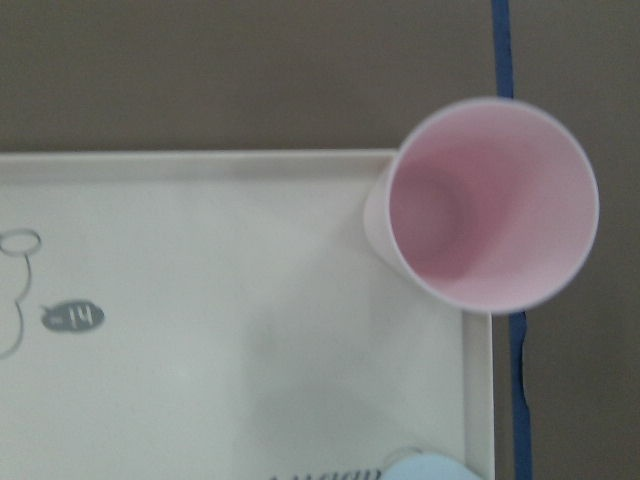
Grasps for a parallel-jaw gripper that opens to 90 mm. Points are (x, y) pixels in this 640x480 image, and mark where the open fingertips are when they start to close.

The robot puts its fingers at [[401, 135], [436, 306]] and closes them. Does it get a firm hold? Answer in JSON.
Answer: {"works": true}

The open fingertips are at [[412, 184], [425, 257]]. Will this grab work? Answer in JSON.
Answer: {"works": false, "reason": "too_narrow"}

